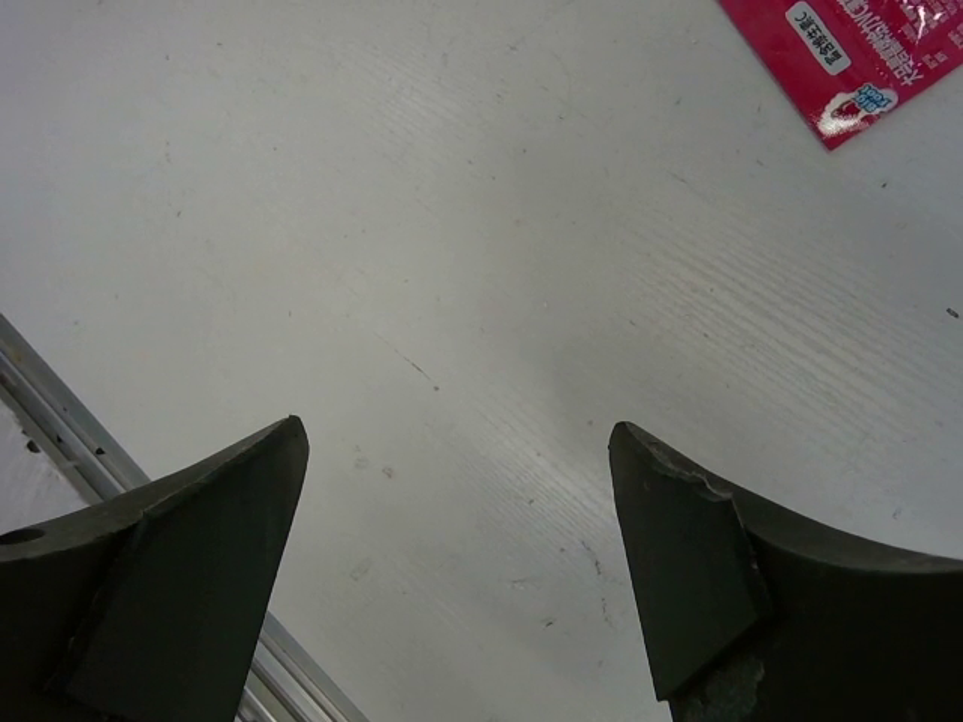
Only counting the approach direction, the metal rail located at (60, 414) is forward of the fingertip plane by 126 millimetres.
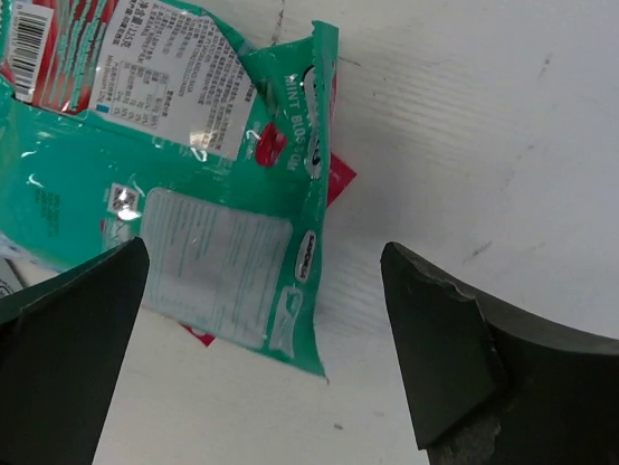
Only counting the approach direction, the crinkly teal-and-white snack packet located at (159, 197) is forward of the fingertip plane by 25 millimetres.
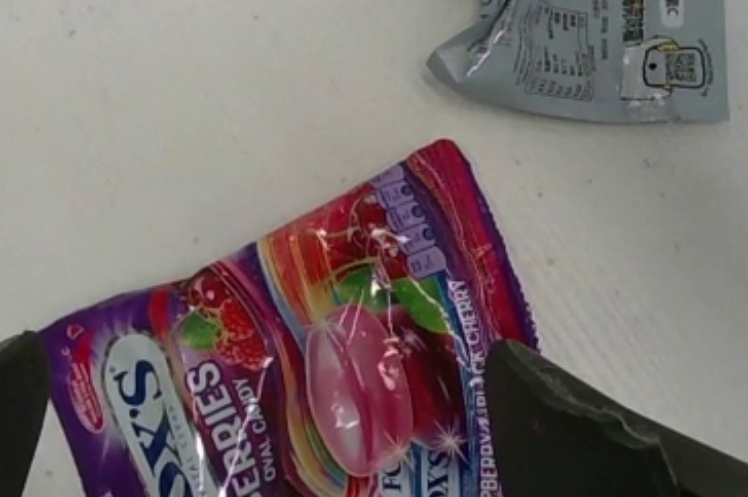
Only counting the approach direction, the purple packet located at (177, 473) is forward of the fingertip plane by 35 millimetres.
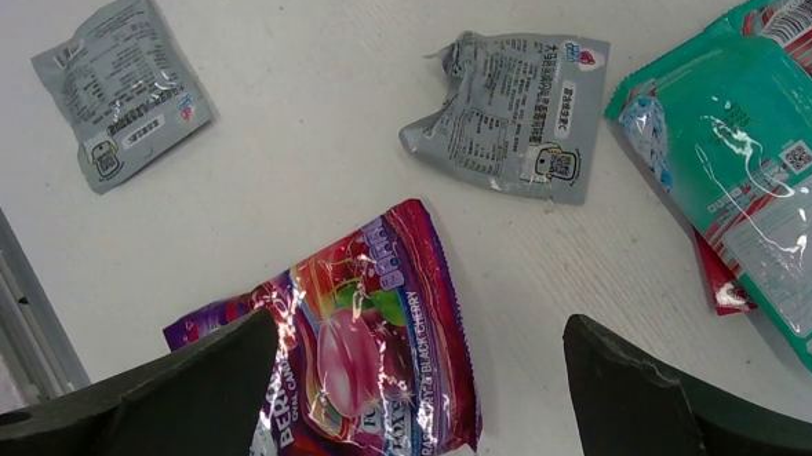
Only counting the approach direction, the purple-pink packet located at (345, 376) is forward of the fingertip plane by 43 millimetres.
